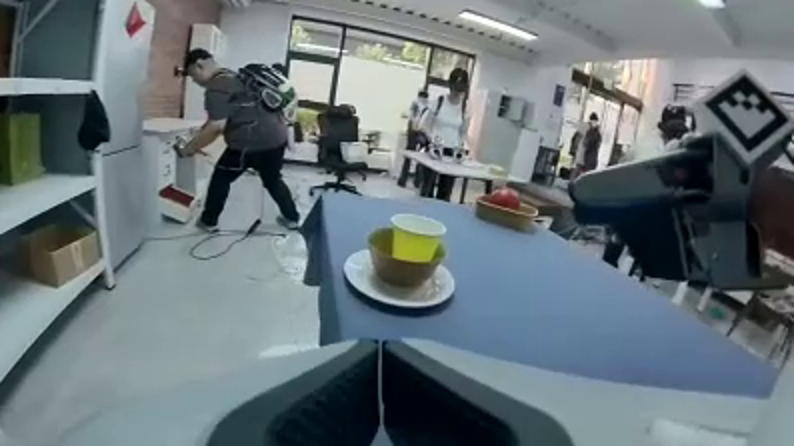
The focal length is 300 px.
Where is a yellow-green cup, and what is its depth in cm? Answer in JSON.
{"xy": [415, 237], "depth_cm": 40.1}
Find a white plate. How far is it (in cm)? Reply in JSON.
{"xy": [359, 269], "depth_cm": 41.2}
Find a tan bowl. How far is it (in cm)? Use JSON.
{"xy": [399, 273], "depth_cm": 37.9}
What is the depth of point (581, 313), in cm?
38.7
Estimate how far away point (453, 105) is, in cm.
250.7
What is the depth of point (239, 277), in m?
1.684
